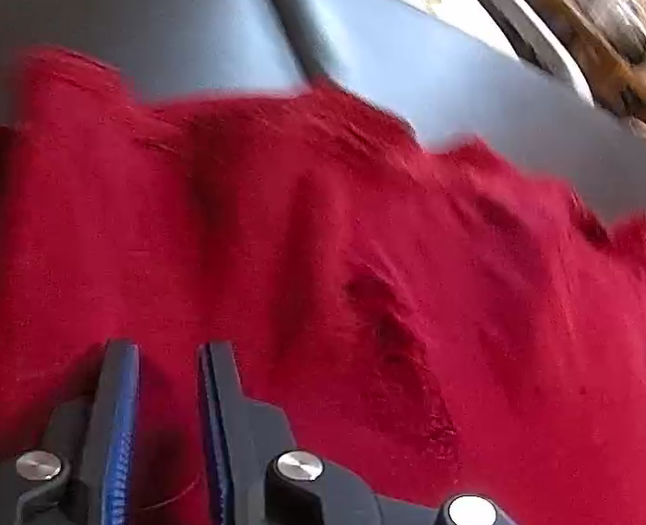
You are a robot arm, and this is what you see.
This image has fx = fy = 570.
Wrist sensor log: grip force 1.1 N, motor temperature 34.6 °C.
what is distance of the point at <62, 378> to the camera

Approx. 11.9 centimetres

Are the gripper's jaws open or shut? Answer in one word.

Open

In this picture, how far from the camera is the red knitted garment seen at <318, 299>?

Approx. 17.3 centimetres

Which has the larger depth value, the point at <527, 27> or the point at <257, 312>?

The point at <527, 27>

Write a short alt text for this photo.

Gripper over rumpled red fabric

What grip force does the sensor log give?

1.1 N

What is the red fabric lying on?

A dark grey, smooth surface

